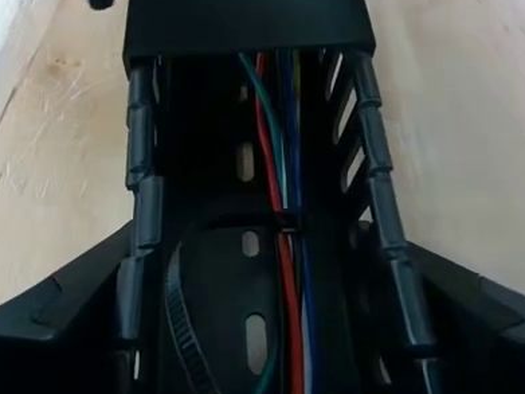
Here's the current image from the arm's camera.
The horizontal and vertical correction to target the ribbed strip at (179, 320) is two centimetres to the left and one centimetre down.
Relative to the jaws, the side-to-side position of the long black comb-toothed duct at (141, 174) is two centimetres to the left.
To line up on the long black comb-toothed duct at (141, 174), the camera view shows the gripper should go up.
